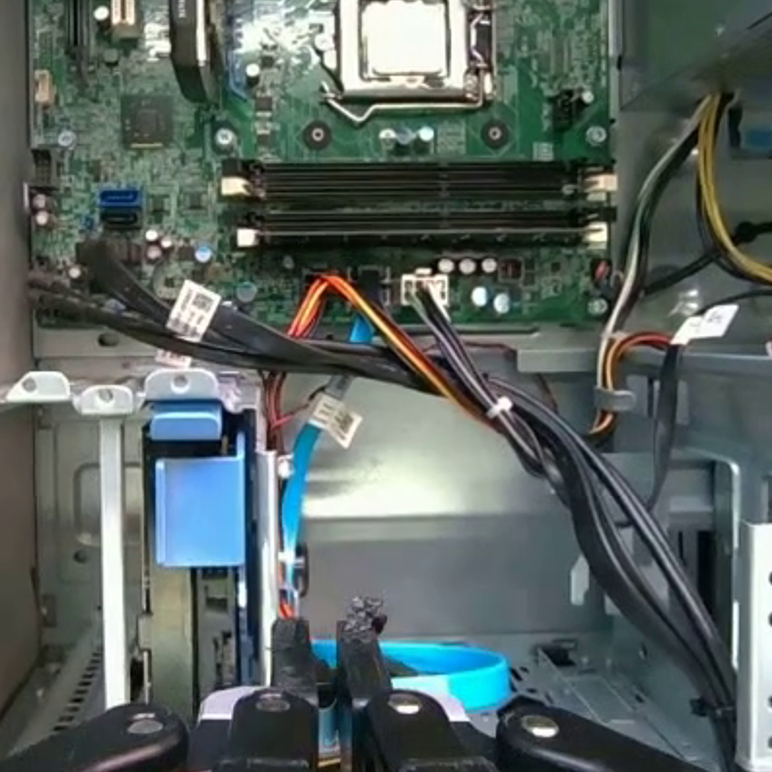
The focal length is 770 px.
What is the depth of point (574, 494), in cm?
24.8
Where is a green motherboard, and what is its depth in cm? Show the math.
Location: (391, 115)
Opposite edges: (34, 100), (609, 100)
Apparent size = 609 - 34 = 575 px
Real size ≈ 24.1 cm
Distance from the camera = focal length * real size / apparent size = 770 * 24.1 / 575 = 32.3 cm
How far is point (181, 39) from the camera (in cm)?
25.4
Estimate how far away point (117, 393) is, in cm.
18.3
